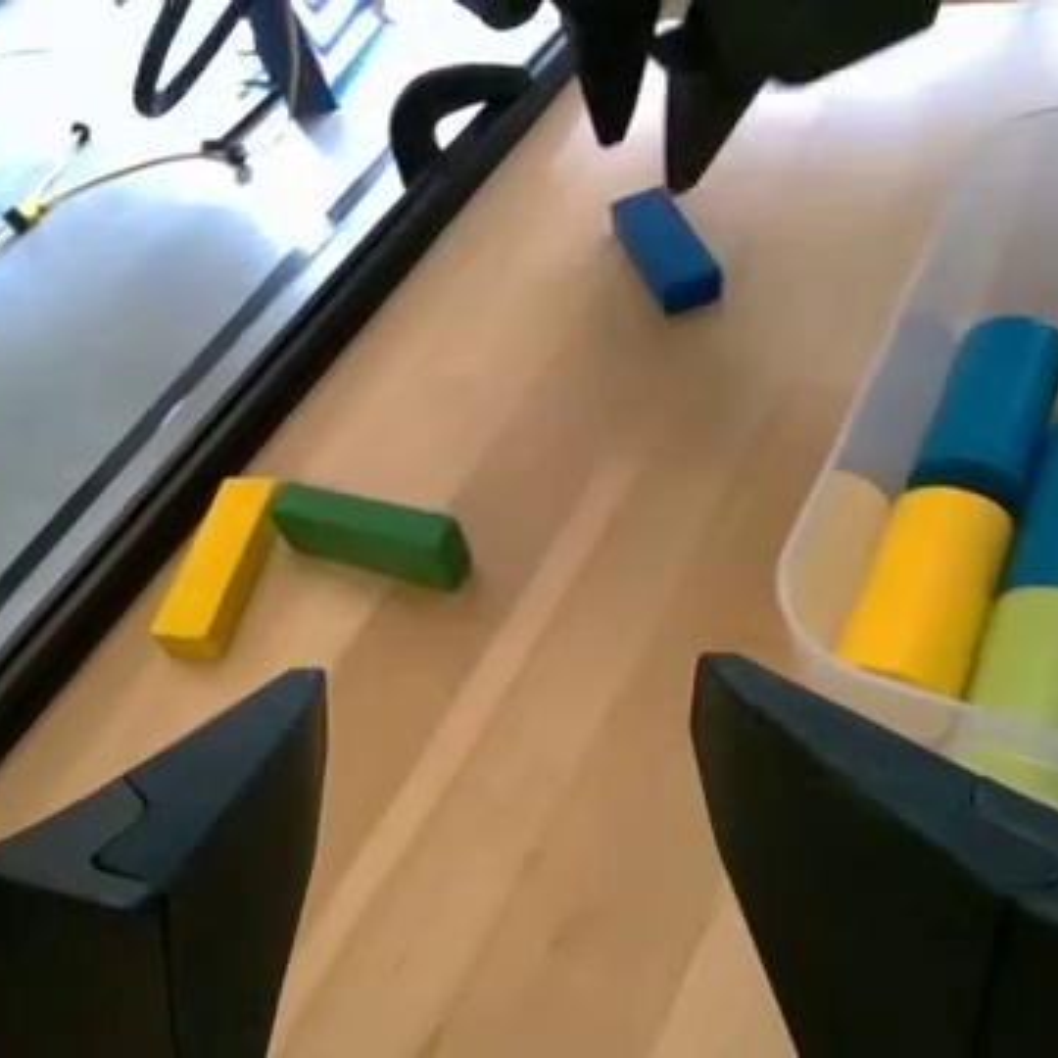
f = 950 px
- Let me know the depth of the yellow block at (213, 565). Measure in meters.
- 0.356 m from the camera.
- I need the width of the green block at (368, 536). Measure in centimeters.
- Approximately 2.6 cm.
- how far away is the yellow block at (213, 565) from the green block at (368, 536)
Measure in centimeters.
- I get 6.4 cm.
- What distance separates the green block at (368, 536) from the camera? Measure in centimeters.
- 33.3 cm or so.
